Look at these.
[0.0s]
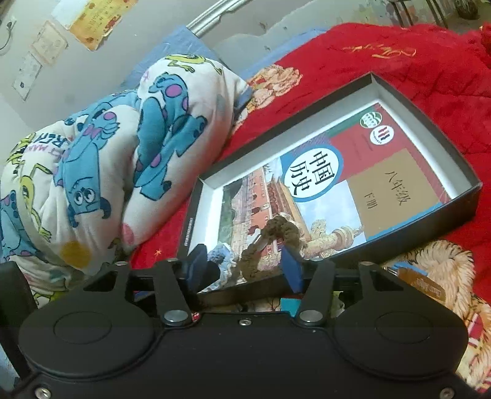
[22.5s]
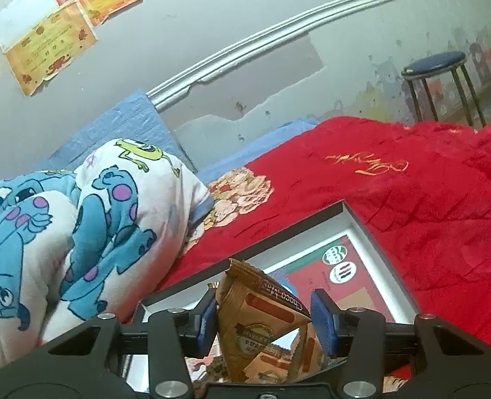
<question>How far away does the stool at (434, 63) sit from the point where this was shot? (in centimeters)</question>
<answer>103.2 centimeters</answer>
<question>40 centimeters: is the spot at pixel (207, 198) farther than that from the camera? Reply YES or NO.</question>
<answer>YES</answer>
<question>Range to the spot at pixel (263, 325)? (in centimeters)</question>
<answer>12.7 centimeters</answer>
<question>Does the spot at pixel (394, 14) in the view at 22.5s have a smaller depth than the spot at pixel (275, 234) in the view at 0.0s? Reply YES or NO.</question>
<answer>NO</answer>
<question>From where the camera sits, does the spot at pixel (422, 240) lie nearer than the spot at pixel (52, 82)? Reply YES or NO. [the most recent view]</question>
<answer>YES</answer>
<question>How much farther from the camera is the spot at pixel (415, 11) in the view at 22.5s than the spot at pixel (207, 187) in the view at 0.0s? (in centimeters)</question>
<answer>95.9 centimeters</answer>
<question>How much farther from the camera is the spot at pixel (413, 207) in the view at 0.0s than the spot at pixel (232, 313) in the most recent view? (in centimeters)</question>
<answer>2.9 centimeters</answer>
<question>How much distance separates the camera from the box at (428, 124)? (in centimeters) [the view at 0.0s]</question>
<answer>15.0 centimeters</answer>
